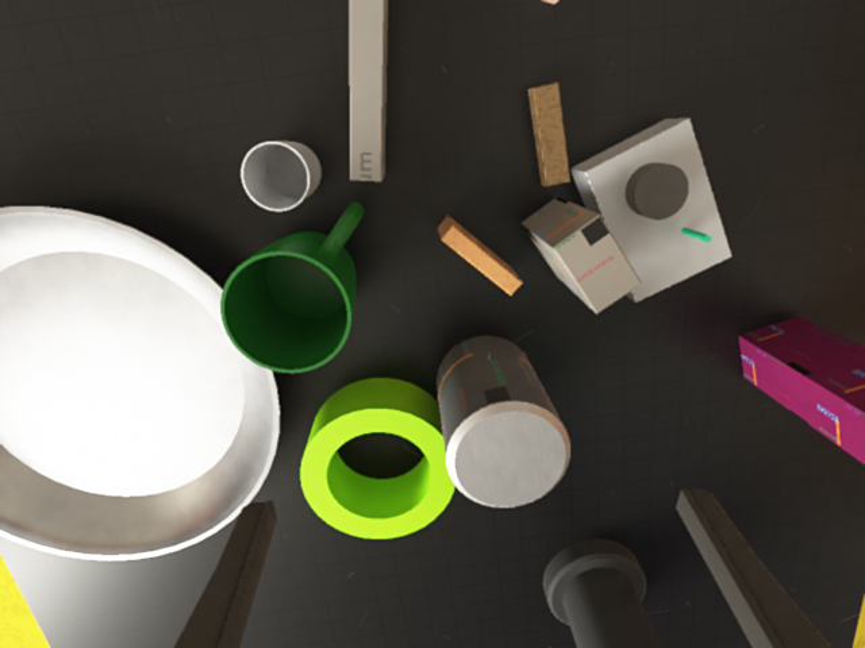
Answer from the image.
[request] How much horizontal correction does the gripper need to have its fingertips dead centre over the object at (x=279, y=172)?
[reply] around 10.0 cm
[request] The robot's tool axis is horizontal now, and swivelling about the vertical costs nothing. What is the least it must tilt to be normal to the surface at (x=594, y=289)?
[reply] around 90°
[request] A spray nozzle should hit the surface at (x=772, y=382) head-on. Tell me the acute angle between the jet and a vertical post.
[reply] around 90°
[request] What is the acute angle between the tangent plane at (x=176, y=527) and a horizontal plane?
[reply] around 50°
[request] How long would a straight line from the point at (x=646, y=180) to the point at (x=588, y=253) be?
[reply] around 6.9 cm
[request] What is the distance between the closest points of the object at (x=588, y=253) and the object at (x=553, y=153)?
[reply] around 1.0 cm
